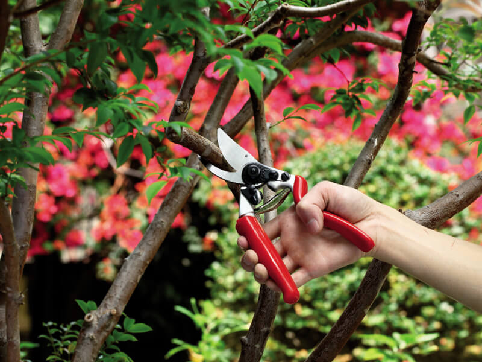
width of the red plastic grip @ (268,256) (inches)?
0.9 inches
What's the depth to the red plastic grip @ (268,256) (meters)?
0.731 meters
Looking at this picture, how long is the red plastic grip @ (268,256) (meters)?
0.110 meters
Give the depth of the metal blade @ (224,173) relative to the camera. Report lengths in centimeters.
77.3 centimeters
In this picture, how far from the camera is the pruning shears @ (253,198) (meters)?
0.768 meters
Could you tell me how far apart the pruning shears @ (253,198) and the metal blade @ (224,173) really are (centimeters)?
4.5 centimeters
